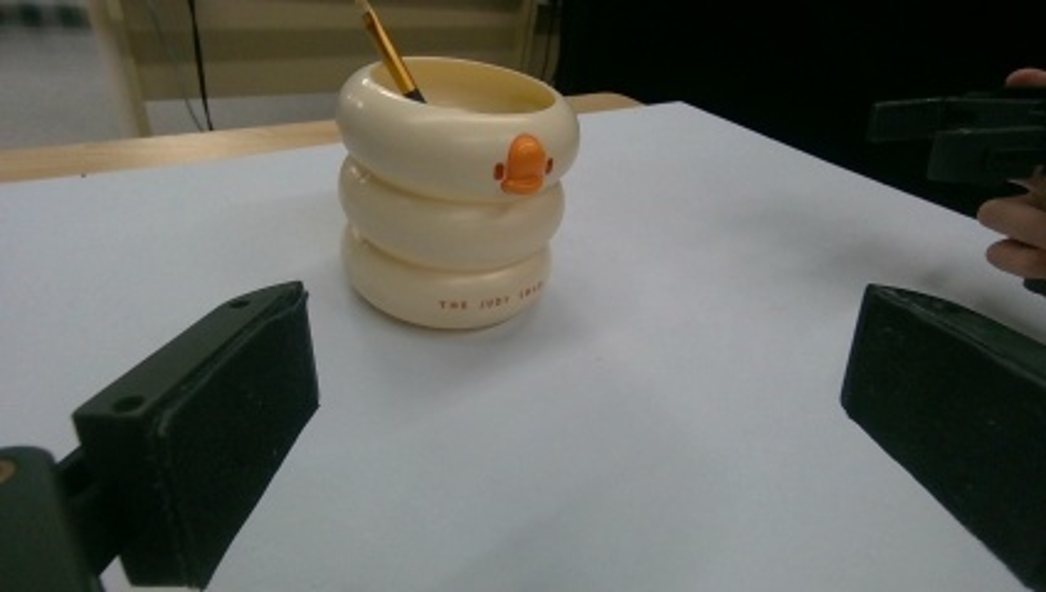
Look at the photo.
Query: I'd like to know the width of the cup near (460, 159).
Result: about 98 mm
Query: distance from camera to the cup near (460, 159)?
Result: about 196 mm
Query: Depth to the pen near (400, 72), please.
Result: about 231 mm
